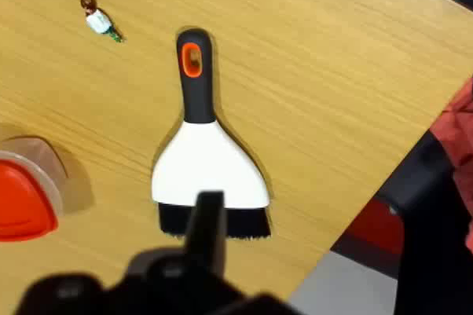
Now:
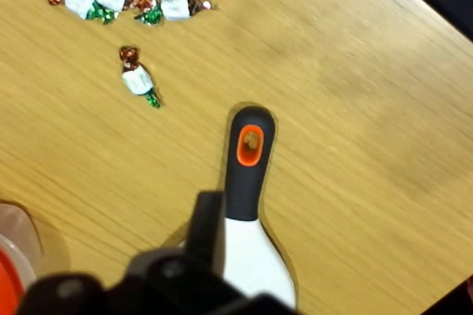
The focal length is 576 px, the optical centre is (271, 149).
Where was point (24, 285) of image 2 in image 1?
[49, 195]
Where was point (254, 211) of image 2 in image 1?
[210, 114]
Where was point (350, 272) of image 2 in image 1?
[309, 160]
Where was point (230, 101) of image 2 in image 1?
[173, 27]
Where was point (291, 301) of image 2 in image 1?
[265, 190]
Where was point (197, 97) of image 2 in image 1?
[148, 29]
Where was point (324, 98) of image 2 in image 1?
[245, 12]
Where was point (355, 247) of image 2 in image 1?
[306, 137]
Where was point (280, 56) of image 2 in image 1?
out of view
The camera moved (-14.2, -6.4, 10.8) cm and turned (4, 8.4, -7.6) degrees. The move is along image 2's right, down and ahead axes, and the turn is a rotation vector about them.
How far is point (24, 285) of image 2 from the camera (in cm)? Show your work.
Match in image 1: (49, 195)
Lens distortion: small
Without the rotation = (49, 195) rotated by (-4, -8.4, 7.6) degrees = (-64, 202)
Disparity in x = -64 − 24 = -88 px
Pixels from centre = -64 − 271 = -335 px
Depth = (focal length × move right − pixels from centre × move ahead) ÷ disparity = (576 × (-14.2) − (-335) × 10.8) ÷ (-88) = (-8179.2 − (-3618)) ÷ (-88) = -4561.2 ÷ (-88) = 51.8 cm
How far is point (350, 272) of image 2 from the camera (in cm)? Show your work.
Match in image 1: (309, 160)
Lens distortion: small
Without the rotation = (309, 160) rotated by (-4, -8.4, 7.6) degrees = (220, 200)
Disparity in x = 220 − 350 = -130 px
Pixels from centre = 220 − 271 = -51 px
Depth = (focal length × move right − pixels from centre × move ahead) ÷ disparity = (576 × (-14.2) − (-51) × 10.8) ÷ (-130) = (-8179.2 − (-550.8)) ÷ (-130) = -7628.4 ÷ (-130) = 58.7 cm
